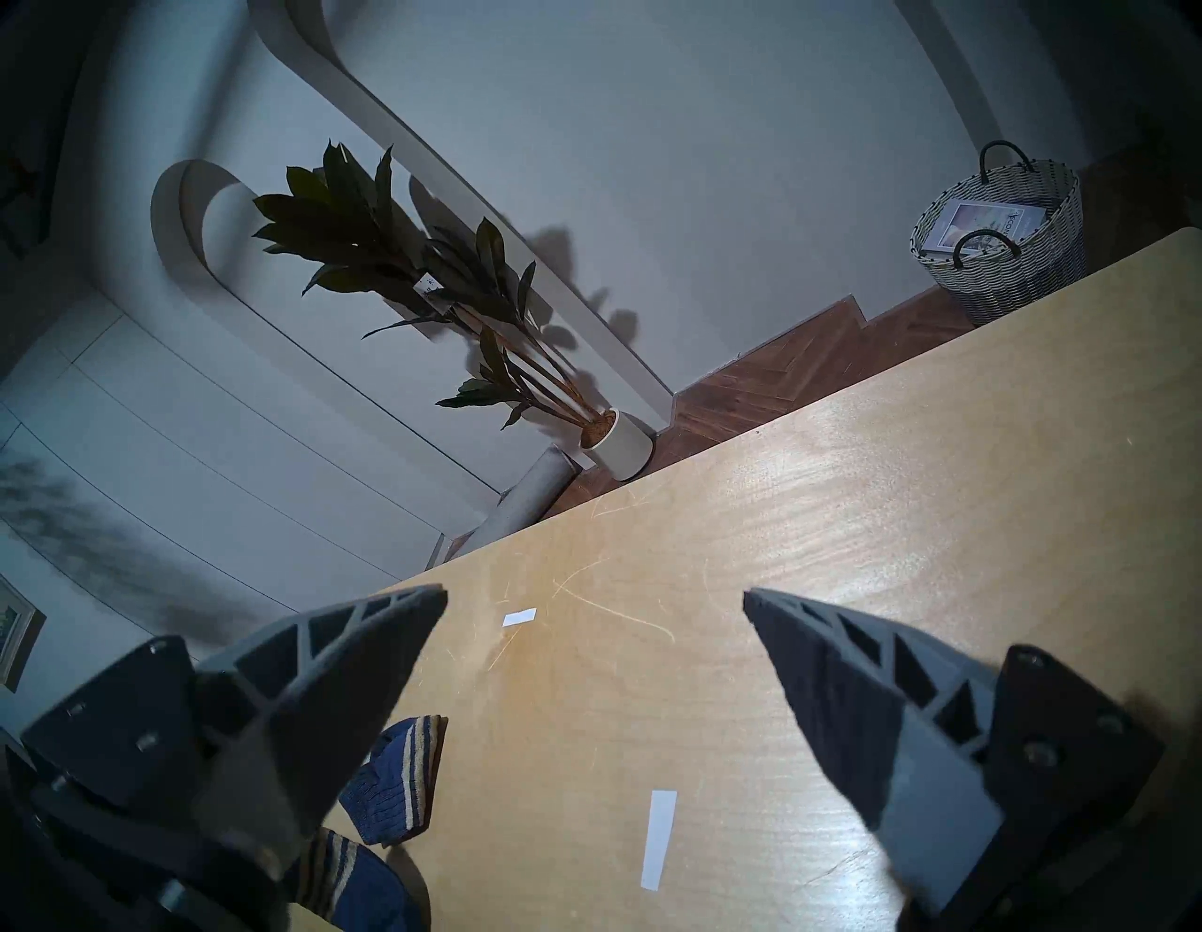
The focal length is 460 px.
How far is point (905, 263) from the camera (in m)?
1.24
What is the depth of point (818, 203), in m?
1.21
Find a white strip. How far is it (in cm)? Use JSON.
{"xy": [661, 797], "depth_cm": 20.1}
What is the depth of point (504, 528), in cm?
210.2
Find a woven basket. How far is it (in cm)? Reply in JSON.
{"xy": [1007, 276], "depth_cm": 75.0}
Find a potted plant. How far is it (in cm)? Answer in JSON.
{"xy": [340, 218], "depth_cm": 120.5}
